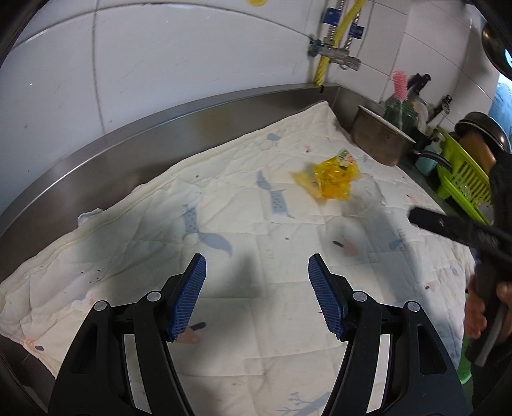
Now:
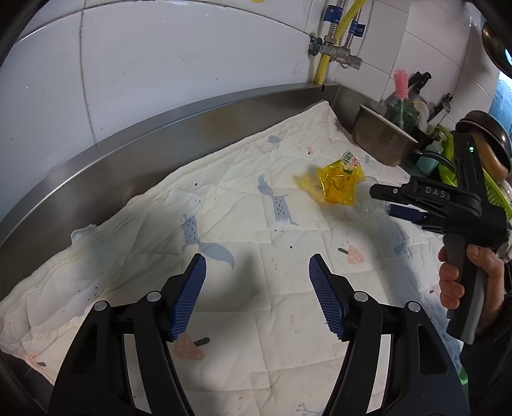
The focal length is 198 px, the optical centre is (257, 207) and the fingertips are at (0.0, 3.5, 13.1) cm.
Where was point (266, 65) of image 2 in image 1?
[265, 66]
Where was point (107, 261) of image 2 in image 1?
[110, 245]
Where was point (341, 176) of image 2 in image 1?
[336, 172]
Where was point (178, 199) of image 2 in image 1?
[180, 189]
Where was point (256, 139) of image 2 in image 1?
[255, 136]
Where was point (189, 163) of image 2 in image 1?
[191, 156]
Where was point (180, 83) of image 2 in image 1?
[184, 82]
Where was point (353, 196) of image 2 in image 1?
[348, 192]
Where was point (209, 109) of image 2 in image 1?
[211, 106]
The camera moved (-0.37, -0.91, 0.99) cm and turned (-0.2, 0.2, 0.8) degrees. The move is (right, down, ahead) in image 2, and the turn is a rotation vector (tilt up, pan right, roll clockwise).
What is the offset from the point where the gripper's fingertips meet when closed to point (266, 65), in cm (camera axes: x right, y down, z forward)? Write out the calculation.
In image 1: (265, 66)
Lens distortion: too large to triangulate
Estimated depth ≈ 22.0 cm
Right of the camera ≈ 1.1 cm
Down from the camera ≈ -19.3 cm
From the fingertips = (right, down, depth) − fingertips = (1.1, -19.3, 22.0) − (0.0, 3.5, 13.1) = (1.1, -22.8, 8.9) cm
Between the fingers? no
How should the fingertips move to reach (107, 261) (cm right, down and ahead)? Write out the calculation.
In image 1: (110, 245)
Lens distortion: too large to triangulate
Estimated depth ≈ 11.2 cm
Right of the camera ≈ -11.3 cm
Down from the camera ≈ 4.1 cm
From the fingertips = (right, down, depth) − fingertips = (-11.3, 4.1, 11.2) − (0.0, 3.5, 13.1) = (-11.3, 0.6, -1.9) cm
Between the fingers? no
